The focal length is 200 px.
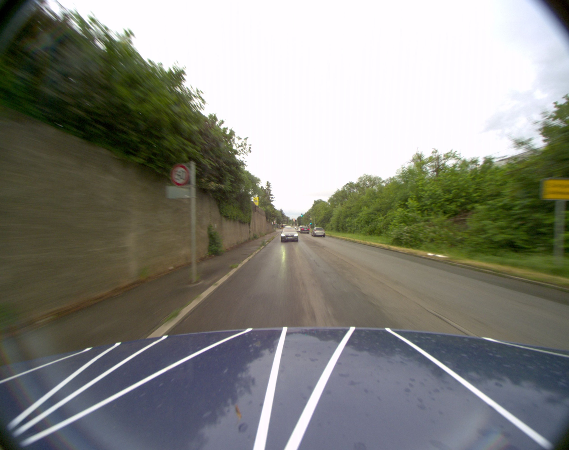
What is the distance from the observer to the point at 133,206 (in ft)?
17.8

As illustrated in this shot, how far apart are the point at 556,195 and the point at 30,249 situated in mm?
12722

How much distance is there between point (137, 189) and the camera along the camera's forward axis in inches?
221

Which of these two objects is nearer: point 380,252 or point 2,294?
point 2,294

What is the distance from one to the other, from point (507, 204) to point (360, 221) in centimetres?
2072

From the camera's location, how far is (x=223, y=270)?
292 inches

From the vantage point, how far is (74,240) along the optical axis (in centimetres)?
387

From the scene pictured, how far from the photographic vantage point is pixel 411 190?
1758cm

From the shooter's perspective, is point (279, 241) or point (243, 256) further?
point (279, 241)

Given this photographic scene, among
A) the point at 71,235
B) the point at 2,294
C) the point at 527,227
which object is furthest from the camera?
the point at 527,227

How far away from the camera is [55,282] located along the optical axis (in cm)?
349

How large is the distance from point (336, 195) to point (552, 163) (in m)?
52.4

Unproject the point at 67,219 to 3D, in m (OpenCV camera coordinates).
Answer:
(-4.10, -0.15, 3.76)

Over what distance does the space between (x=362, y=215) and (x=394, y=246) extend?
14.5 metres

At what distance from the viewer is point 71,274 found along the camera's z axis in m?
3.77

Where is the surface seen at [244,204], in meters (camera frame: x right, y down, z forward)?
(-3.43, -1.92, 16.59)

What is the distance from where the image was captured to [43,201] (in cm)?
343

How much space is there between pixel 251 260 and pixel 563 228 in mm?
12273

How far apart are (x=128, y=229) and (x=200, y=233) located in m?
4.21

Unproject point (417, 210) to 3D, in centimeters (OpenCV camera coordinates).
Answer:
(1041, -131, 1578)

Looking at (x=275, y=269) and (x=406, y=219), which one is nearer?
(x=275, y=269)

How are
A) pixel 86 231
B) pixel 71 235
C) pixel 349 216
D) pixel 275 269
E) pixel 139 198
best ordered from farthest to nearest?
pixel 349 216 > pixel 275 269 > pixel 139 198 > pixel 86 231 > pixel 71 235

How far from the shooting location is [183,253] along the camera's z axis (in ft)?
25.4
